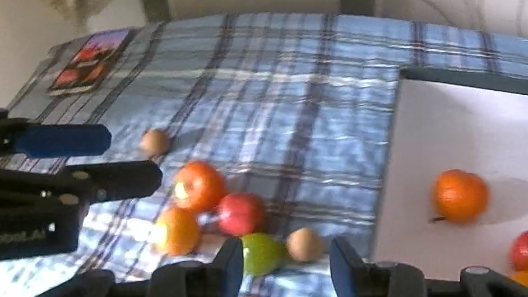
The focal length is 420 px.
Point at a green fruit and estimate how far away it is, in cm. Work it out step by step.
Location: (264, 254)
Edges: (262, 233), (265, 274)
Size in the image = √((265 - 262)² + (274 - 233)²) = 41 px
Real size ≈ 2.6 cm
Distance = focal length · real size / size in the image = 420 · 2.6 / 41 = 26.6 cm
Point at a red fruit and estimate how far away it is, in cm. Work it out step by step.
Location: (242, 211)
Edges: (218, 214), (264, 214)
Size in the image = 264 - 218 = 46 px
Real size ≈ 3.1 cm
Distance = focal length · real size / size in the image = 420 · 3.1 / 46 = 28.3 cm
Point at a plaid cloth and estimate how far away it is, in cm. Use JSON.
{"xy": [286, 102], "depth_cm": 40.3}
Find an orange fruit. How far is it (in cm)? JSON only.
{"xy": [461, 193], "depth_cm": 25.0}
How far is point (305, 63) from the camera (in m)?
0.456
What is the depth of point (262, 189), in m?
0.317
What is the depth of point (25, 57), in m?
0.564
